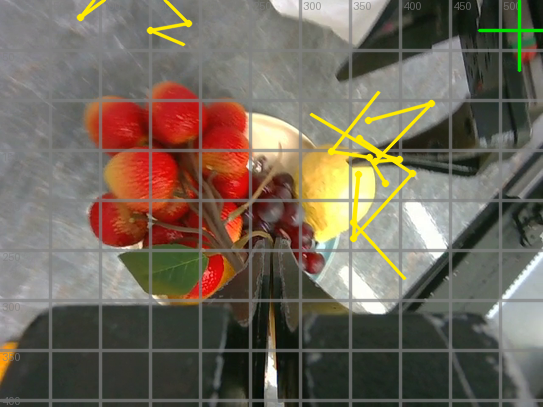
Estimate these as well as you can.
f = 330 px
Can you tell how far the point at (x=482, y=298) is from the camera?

Roughly 0.490 meters.

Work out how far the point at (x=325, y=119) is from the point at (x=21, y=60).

I'd say 0.261 meters.

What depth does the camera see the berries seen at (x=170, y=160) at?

I'd estimate 0.204 meters.

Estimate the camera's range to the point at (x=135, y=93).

About 0.275 meters from the camera.

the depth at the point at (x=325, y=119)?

Maybe 0.346 meters.

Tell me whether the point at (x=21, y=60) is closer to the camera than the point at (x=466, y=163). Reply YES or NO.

NO

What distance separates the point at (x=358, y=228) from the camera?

Maybe 0.386 meters.

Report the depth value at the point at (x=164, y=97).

I'd estimate 0.198 meters.

